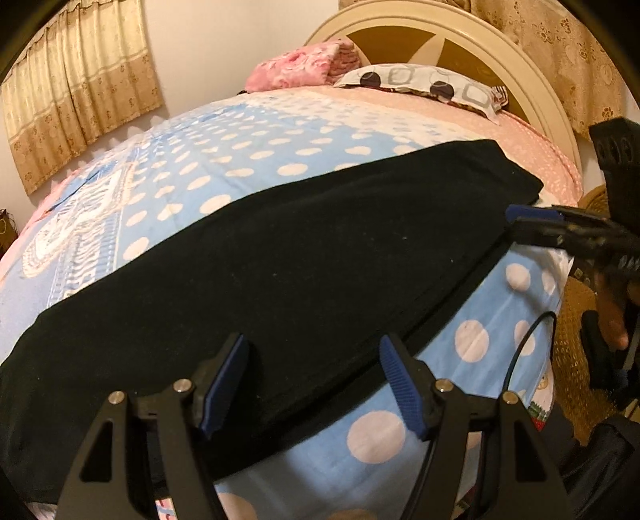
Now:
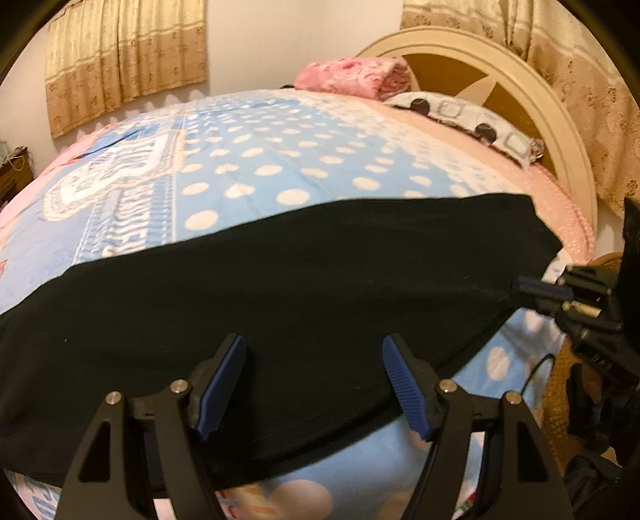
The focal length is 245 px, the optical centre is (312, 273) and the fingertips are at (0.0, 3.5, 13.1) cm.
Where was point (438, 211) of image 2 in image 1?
[379, 172]
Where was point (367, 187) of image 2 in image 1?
[295, 171]
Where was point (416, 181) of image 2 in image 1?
[354, 152]
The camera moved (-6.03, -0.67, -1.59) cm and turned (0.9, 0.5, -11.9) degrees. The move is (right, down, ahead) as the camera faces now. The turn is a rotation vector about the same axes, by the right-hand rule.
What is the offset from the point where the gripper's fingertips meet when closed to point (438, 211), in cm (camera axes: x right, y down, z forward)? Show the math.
Match in image 1: (379, 172)
Lens distortion: too large to triangulate
Depth ≈ 21.8 cm
Right of the camera ≈ 12.6 cm
Down from the camera ≈ -6.3 cm
From the fingertips = (right, down, depth) - fingertips = (12.6, -6.3, 21.8) - (0.0, 3.5, 13.1) = (12.6, -9.8, 8.7) cm
Between the fingers? no
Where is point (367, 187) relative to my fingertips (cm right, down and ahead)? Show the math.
Match in image 1: (295, 171)
Lens distortion: too large to triangulate
Depth ≈ 25.3 cm
Right of the camera ≈ 6.1 cm
Down from the camera ≈ -9.5 cm
From the fingertips = (right, down, depth) - fingertips = (6.1, -9.5, 25.3) - (0.0, 3.5, 13.1) = (6.1, -13.0, 12.2) cm
Between the fingers? no
